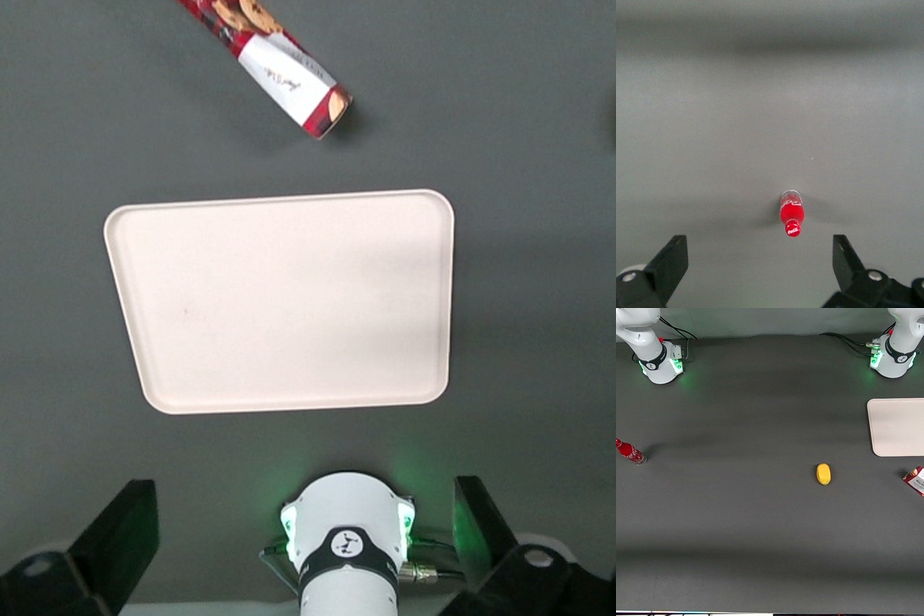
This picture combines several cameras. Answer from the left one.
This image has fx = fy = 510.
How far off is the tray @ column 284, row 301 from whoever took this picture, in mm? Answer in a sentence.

Seen from the camera, the tray @ column 284, row 301 lies at a depth of 580 millimetres.

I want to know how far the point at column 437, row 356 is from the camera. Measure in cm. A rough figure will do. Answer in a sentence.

The range from the camera to the point at column 437, row 356 is 59 centimetres.

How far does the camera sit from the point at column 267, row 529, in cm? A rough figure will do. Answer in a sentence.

The point at column 267, row 529 lies at roughly 70 centimetres from the camera.

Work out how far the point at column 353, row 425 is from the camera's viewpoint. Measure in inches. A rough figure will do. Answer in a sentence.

The z-distance from the camera to the point at column 353, row 425 is 25 inches.

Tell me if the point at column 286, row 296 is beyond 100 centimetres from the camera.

No.

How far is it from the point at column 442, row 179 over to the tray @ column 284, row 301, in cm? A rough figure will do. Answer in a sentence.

The distance separating the point at column 442, row 179 and the tray @ column 284, row 301 is roughly 22 centimetres.

